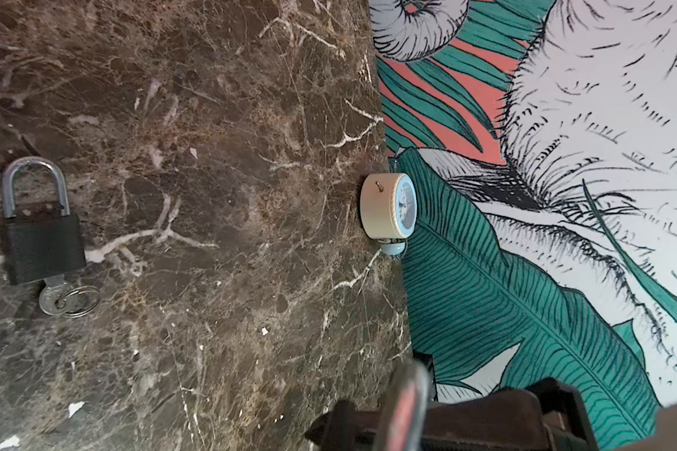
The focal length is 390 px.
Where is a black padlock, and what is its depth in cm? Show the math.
Location: (43, 246)
Opposite edges: (25, 157), (48, 277)
Size in the image = sqrt((48 - 25)**2 + (277 - 157)**2) = 122 px
Actual size ~ 6.0 cm
Depth = focal length * actual size / size in the image = 390 * 6.0 / 122 = 19.2 cm
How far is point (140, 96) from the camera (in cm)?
25.9
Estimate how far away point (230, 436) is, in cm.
30.3
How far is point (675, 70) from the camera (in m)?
0.495
